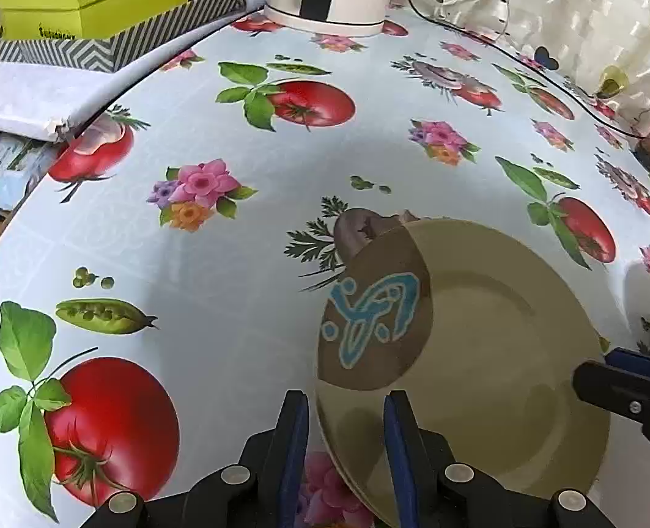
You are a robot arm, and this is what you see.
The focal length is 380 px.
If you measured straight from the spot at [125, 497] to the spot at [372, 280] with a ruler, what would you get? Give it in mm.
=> Looks like 114 mm.
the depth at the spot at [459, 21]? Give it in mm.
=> Roughly 482 mm from the viewpoint.
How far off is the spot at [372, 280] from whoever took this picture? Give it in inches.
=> About 5.8 in.
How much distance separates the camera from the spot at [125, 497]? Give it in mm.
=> Somewhere near 62 mm.
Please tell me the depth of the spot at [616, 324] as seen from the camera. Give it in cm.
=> I'd estimate 20.5 cm.
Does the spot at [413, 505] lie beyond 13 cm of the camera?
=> no
